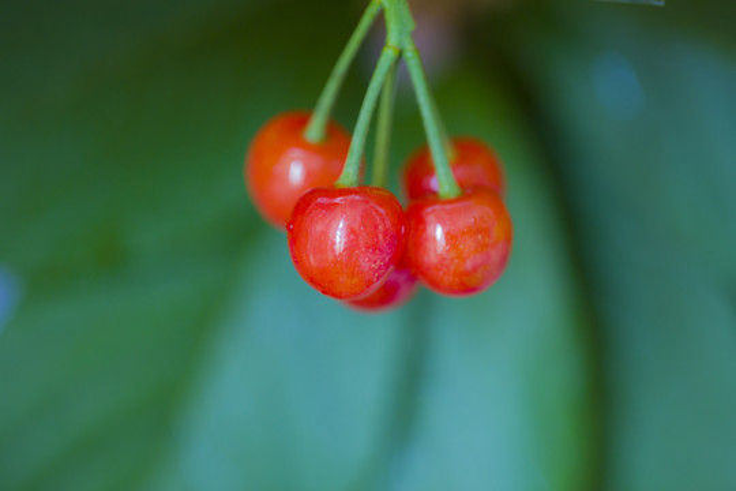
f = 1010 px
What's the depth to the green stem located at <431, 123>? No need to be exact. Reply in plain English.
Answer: The range from the camera to the green stem located at <431, 123> is 13 cm.
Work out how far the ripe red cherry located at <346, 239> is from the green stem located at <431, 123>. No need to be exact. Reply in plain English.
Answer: The distance of the ripe red cherry located at <346, 239> from the green stem located at <431, 123> is about 2 cm.
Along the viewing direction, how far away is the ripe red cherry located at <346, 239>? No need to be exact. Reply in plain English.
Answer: The ripe red cherry located at <346, 239> appears at a camera distance of 13 cm.
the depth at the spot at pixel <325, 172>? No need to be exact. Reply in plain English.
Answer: The depth of the spot at pixel <325, 172> is 15 cm.
